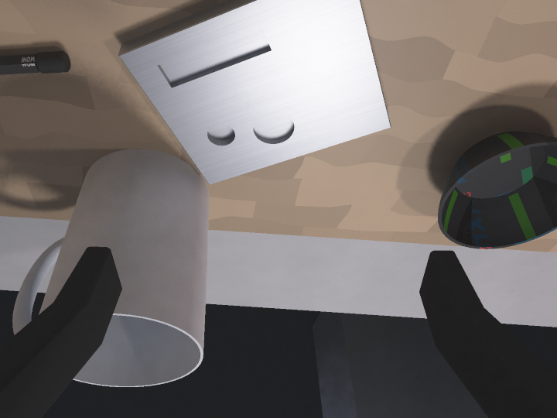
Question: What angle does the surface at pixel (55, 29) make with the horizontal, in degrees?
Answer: 0°

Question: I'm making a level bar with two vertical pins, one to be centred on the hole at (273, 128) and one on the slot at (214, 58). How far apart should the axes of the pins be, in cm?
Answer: 5.4 centimeters

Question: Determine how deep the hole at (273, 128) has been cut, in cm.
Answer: 0.4 centimeters

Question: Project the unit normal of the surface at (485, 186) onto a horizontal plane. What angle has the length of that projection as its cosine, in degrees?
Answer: 90°

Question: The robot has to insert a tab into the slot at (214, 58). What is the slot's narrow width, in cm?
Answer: 1.4 centimeters

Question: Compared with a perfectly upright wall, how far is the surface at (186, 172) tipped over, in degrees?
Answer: 1°

